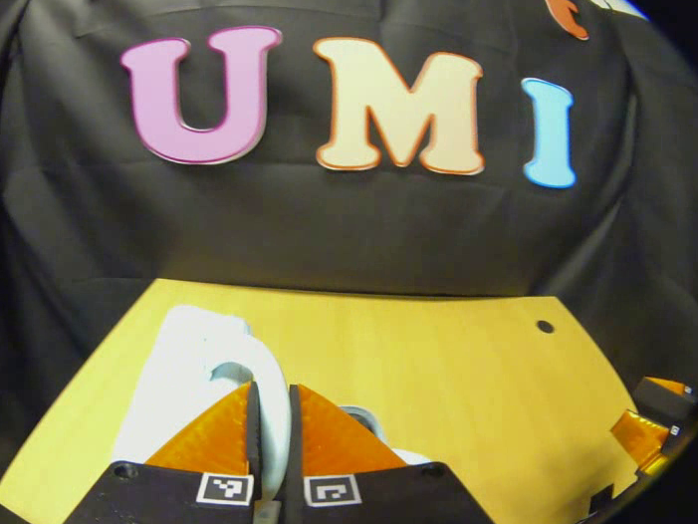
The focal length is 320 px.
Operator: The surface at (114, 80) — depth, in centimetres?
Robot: about 41.1 centimetres
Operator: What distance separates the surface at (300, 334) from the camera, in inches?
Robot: about 25.0 inches
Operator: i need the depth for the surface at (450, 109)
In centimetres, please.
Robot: about 54.5 centimetres
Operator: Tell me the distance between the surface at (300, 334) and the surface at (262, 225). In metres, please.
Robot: about 0.269 metres
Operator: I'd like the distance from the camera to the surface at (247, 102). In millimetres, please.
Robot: about 494 millimetres
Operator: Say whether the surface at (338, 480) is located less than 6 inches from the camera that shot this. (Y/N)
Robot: Y
